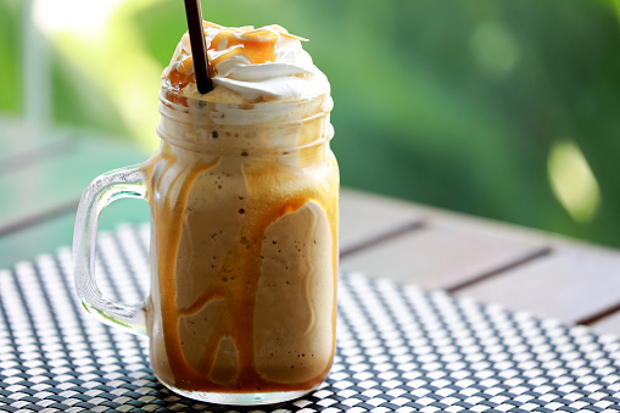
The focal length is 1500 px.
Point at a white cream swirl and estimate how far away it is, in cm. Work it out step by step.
Pixel: (253, 65)
Opposite edges: (174, 54), (325, 77)
Size in the image = sqrt((325 - 174)**2 + (77 - 54)**2) = 153 px
True size ~ 6.1 cm
Depth = focal length * true size / size in the image = 1500 * 6.1 / 153 = 59.8 cm
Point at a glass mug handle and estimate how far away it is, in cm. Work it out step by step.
Pixel: (88, 246)
Opposite edges: (105, 173), (105, 323)
Size in the image = 323 - 173 = 150 px
True size ~ 6.4 cm
Depth = focal length * true size / size in the image = 1500 * 6.4 / 150 = 64.0 cm
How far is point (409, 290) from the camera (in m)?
0.761
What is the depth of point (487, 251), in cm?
83.0
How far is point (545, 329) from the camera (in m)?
0.713
